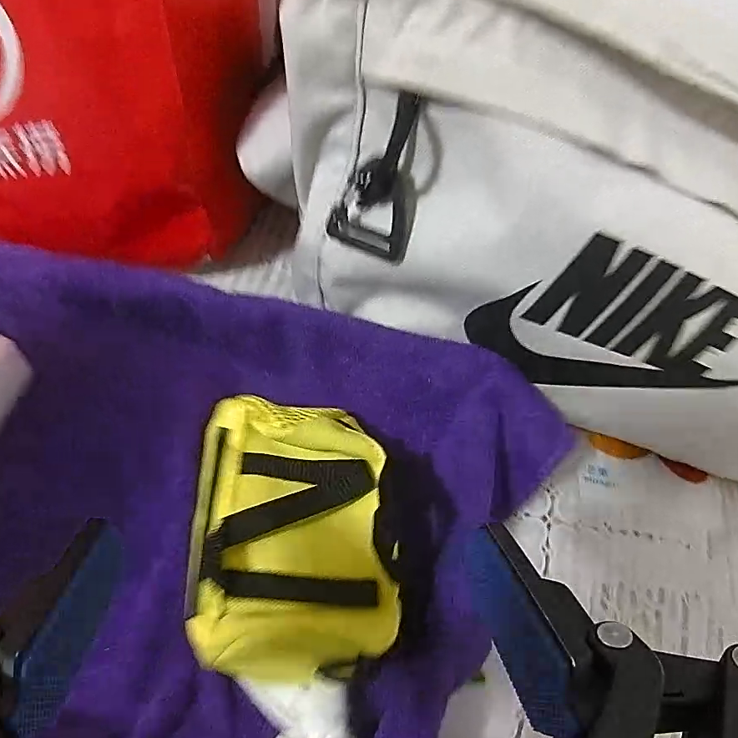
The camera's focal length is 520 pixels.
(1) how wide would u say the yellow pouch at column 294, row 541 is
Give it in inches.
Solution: ~2.8 in.
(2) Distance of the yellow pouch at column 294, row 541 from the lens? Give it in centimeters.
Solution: ~16.6 cm.
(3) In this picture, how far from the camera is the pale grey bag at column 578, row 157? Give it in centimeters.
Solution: ~14.0 cm.
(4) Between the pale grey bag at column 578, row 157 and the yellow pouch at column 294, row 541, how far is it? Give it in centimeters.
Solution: ~16.1 cm.
